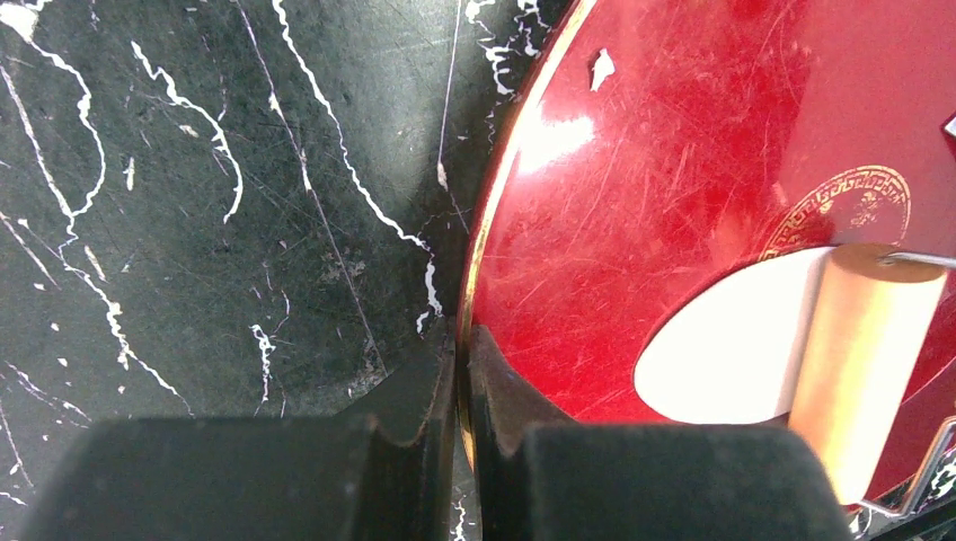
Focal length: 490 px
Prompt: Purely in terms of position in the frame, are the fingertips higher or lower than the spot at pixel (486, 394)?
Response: higher

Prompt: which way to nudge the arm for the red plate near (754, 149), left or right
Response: right

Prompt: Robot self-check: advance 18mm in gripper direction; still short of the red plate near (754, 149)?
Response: yes

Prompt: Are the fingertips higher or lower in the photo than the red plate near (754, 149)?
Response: lower

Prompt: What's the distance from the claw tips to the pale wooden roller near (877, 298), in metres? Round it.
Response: 0.14m

